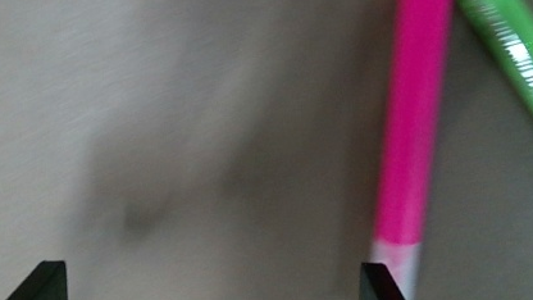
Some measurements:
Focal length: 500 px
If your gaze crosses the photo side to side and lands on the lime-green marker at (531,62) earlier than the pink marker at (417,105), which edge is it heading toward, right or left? left
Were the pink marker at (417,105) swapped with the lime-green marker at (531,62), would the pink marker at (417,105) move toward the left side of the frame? no
